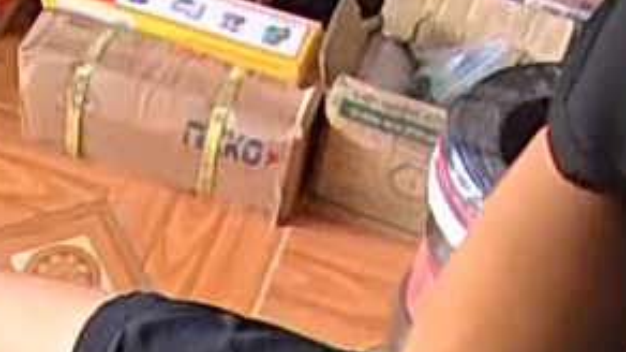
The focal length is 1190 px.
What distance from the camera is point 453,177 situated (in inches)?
38.57

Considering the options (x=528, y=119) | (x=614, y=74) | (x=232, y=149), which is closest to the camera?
(x=614, y=74)

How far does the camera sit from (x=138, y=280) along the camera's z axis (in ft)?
4.072

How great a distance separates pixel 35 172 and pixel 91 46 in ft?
0.554

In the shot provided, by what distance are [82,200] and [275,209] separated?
20.9cm

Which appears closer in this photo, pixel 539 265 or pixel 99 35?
pixel 539 265

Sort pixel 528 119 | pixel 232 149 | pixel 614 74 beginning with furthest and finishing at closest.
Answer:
pixel 232 149, pixel 528 119, pixel 614 74

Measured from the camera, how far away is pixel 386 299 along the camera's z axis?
1.264 meters

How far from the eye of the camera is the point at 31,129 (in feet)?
4.250

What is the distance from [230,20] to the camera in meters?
1.209

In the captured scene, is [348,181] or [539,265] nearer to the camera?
[539,265]

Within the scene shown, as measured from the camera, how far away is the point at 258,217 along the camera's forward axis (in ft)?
4.104

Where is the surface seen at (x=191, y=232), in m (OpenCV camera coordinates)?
(-0.127, 0.060, 1.249)

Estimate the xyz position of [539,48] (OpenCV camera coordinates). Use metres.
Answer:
(0.228, -0.130, 1.240)

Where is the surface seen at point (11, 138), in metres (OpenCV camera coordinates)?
(-0.336, -0.041, 1.304)

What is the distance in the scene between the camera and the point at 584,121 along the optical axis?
40.4cm

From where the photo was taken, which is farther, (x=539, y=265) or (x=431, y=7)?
(x=431, y=7)

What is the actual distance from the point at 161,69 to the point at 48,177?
0.637 feet

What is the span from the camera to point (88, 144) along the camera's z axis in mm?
1253

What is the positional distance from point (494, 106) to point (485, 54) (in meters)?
0.270

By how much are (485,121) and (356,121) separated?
0.723ft

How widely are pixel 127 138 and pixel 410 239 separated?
311mm

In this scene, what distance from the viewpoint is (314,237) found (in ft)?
4.078
